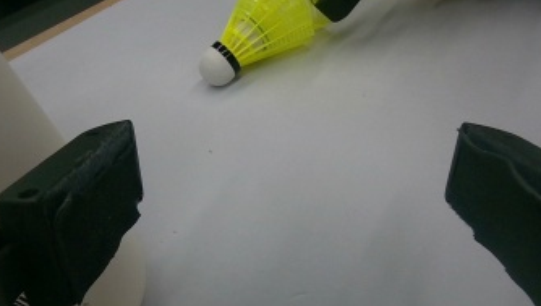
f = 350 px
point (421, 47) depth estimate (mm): 249
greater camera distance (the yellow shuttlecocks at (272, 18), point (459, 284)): yellow shuttlecocks at (272, 18)
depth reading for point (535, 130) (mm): 179
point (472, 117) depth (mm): 192
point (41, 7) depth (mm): 1490
